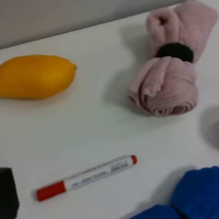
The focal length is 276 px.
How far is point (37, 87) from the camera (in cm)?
35.7
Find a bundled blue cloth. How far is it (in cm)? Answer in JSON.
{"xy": [203, 194], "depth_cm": 33.4}
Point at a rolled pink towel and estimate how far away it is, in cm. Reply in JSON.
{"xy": [171, 77], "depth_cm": 35.2}
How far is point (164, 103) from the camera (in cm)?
35.9
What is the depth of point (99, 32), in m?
0.452
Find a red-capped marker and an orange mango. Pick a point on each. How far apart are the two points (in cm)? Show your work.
Red-capped marker: pixel (87, 177), depth: about 34.7 cm
Orange mango: pixel (32, 75), depth: about 35.6 cm
Difference in the image plane: about 14.6 cm
Depth difference = 35.6 - 34.7 = 0.9 cm
Distance = sqrt(difference in the image plane^2 + depth difference^2) = sqrt(14.6^2 + 0.9^2) = 14.6 cm
